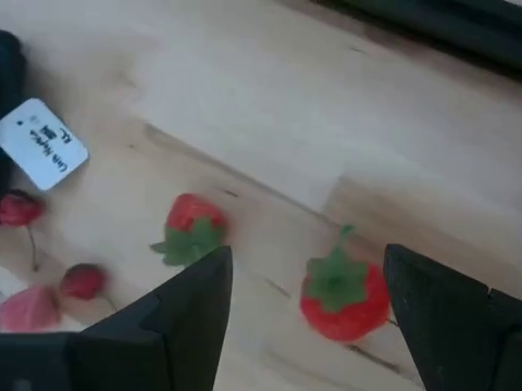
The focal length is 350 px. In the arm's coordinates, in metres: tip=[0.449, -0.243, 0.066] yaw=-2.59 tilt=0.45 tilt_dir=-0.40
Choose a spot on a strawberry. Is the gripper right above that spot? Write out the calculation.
Strawberry: at (189, 229)
Going straight down, the gripper lands at: (334, 234)
Error right in the image ≈ -0.064 m
Error up in the image ≈ 0.003 m
Image right, in the arm's axes = (cos(yaw), sin(yaw)) = (cos(-2.59), sin(-2.59)) = (-0.852, -0.524)
Image up, in the arm's axes = (-sin(yaw), cos(yaw)) = (0.524, -0.852)
Move = error right × image right + error up × image up = -0.064 × (-0.852, -0.524) + 0.003 × (0.524, -0.852) = (0.056, 0.031) m
Target = tip + move = (0.449, -0.243) + (0.056, 0.031) = (0.505, -0.212) m
Length of the move = √(0.056² + 0.031²) = 0.064 m
Lined up (within 0.02 m)? 0.064 ≥ 0.02, so no
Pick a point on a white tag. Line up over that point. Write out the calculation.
White tag: at (40, 142)
Going straight down, the gripper lands at: (334, 234)
Error right in the image ≈ -0.174 m
Error up in the image ≈ 0.051 m
Image right, in the arm's axes = (cos(yaw), sin(yaw)) = (cos(-2.59), sin(-2.59)) = (-0.852, -0.524)
Image up, in the arm's axes = (-sin(yaw), cos(yaw)) = (0.524, -0.852)
Move = error right × image right + error up × image up = -0.174 × (-0.852, -0.524) + 0.051 × (0.524, -0.852) = (0.175, 0.048) m
Target = tip + move = (0.449, -0.243) + (0.175, 0.048) = (0.624, -0.195) m
Length of the move = √(0.175² + 0.048²) = 0.181 m
Lined up to begin with (within 0.02 m)? 0.181 ≥ 0.02, so no
